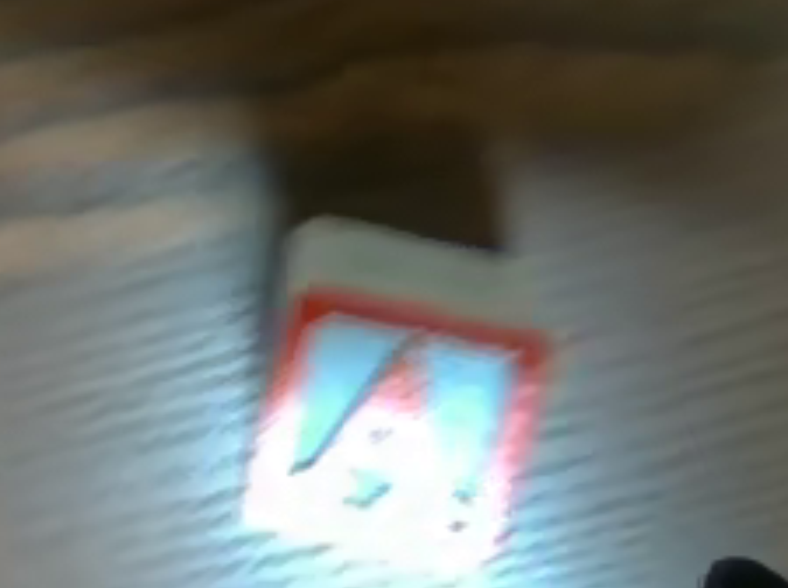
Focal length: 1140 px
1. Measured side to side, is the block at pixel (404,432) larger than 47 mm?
No.
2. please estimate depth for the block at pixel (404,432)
~12.8 cm.
